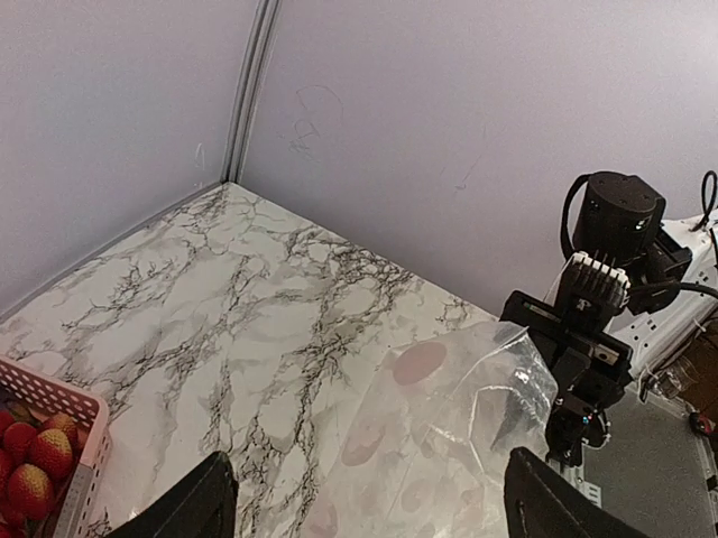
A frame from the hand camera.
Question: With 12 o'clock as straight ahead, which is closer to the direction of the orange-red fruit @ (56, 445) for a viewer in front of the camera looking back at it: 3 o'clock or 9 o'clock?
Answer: 3 o'clock

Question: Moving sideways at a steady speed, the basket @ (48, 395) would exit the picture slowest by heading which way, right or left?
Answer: right

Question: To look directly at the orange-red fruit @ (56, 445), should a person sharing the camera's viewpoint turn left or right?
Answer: left

